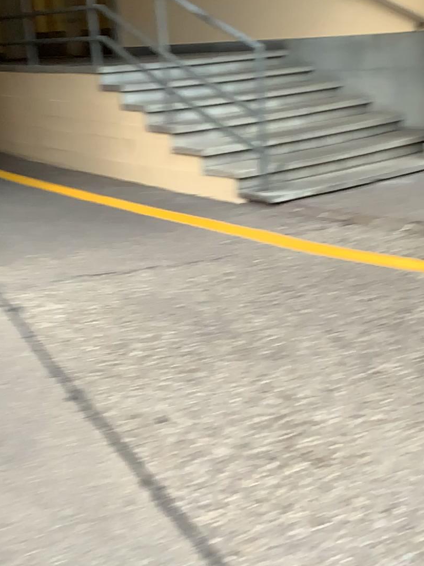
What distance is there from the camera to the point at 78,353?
3464 millimetres

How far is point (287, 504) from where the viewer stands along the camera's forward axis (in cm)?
244

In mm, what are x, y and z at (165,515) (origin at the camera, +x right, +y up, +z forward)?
(-133, -663, 2408)

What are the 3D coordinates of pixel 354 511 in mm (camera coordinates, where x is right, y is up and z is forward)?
(404, -647, 2396)

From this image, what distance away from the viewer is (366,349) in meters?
3.44

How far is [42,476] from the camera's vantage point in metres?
2.62

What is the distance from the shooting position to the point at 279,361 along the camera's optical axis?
3.36 metres

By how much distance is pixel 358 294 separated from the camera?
4.05m

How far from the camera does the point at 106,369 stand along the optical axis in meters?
3.32

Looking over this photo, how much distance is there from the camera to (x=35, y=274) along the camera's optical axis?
4382 millimetres

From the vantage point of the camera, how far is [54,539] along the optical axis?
2321 mm
